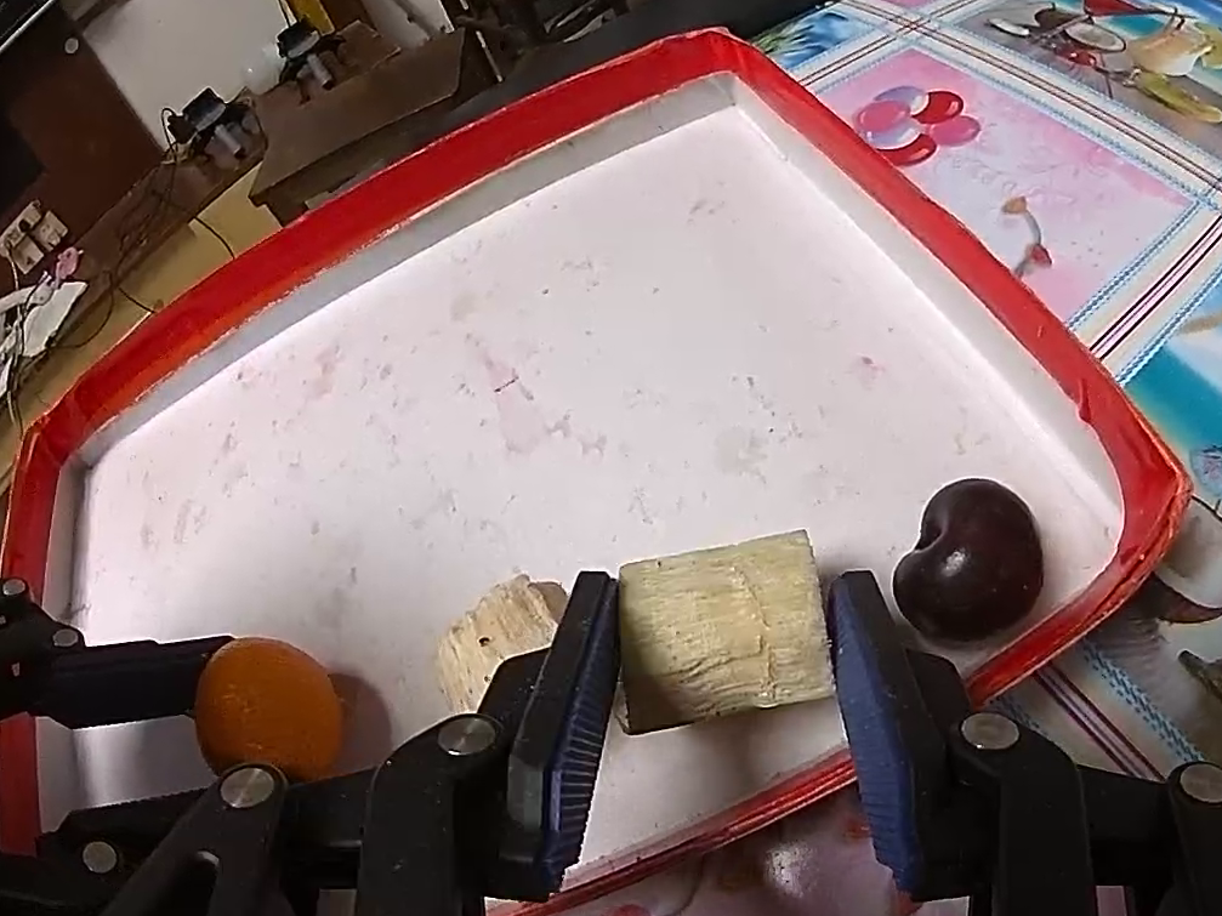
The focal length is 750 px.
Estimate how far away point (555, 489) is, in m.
0.170
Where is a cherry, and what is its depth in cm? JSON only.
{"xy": [970, 561], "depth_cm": 12.1}
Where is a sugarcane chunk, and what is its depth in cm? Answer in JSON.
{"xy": [725, 643], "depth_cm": 11.1}
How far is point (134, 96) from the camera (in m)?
1.334
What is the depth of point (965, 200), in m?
0.204
